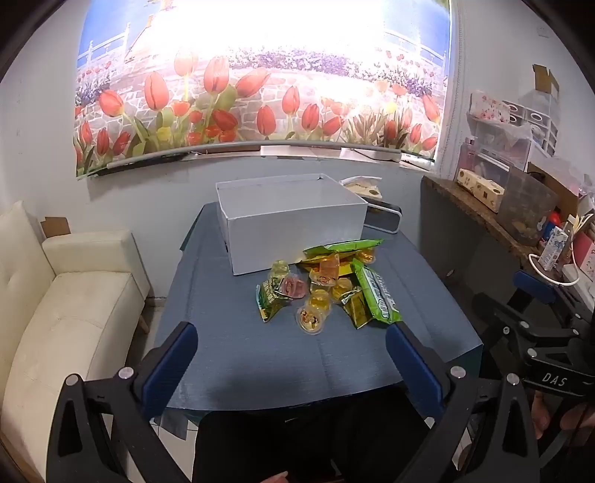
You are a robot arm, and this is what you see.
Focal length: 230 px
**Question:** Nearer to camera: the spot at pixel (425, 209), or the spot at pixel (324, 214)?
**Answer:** the spot at pixel (324, 214)

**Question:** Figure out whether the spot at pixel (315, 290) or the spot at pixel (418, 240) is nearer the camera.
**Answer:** the spot at pixel (315, 290)

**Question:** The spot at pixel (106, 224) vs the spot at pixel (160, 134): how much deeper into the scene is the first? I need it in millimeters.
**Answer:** 169 mm

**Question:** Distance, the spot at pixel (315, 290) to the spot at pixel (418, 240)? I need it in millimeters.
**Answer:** 880 mm

